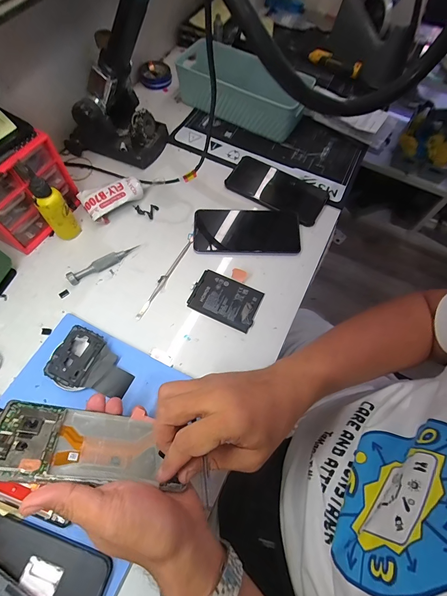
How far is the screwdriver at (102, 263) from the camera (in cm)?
43.3
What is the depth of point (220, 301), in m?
0.42
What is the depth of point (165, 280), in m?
0.43
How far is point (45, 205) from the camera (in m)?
0.39
